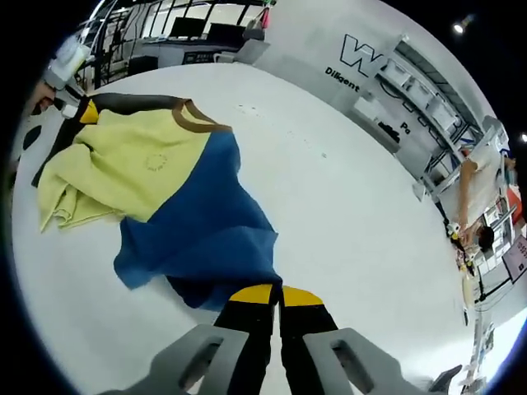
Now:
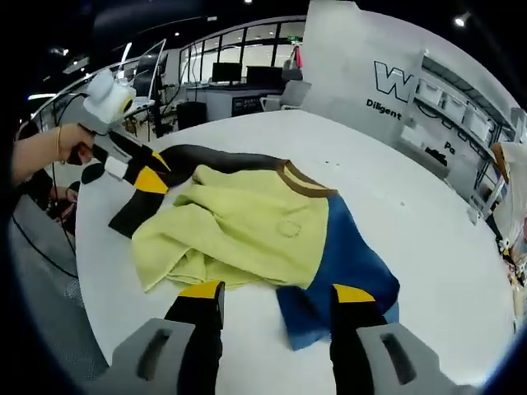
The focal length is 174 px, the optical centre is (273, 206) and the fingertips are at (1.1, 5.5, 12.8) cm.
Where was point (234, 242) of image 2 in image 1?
[100, 175]
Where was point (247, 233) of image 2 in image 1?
[115, 167]
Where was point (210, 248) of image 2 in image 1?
[77, 180]
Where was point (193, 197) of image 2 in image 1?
[83, 136]
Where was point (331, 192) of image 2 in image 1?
[220, 128]
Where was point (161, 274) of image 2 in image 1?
[50, 213]
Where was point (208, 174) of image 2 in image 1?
[107, 116]
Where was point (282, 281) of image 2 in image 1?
[123, 211]
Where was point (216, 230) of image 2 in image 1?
[88, 164]
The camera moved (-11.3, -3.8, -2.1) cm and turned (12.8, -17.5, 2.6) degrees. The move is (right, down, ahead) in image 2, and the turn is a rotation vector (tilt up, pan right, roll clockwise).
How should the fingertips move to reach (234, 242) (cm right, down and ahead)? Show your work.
Match in image 1: (100, 175)
Lens distortion: too large to triangulate
Depth: about 21.0 cm
Right of the camera: about -4.9 cm
Down from the camera: about 4.5 cm
From the fingertips = (right, down, depth) - fingertips = (-4.9, 4.5, 21.0) - (1.1, 5.5, 12.8) = (-6.0, -1.0, 8.2) cm
Between the fingers? no
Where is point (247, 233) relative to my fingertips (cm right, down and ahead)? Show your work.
Match in image 1: (115, 167)
Lens distortion: too large to triangulate
Depth: about 23.0 cm
Right of the camera = (x - centre x) * depth / focal length = (247 - 273) * 23.0 / 174 = -3.4 cm
Down from the camera = (y - centre y) * depth / focal length = (233 - 206) * 23.0 / 174 = 3.6 cm
From the fingertips = (right, down, depth) - fingertips = (-3.4, 3.6, 23.0) - (1.1, 5.5, 12.8) = (-4.5, -1.9, 10.2) cm
Between the fingers? no
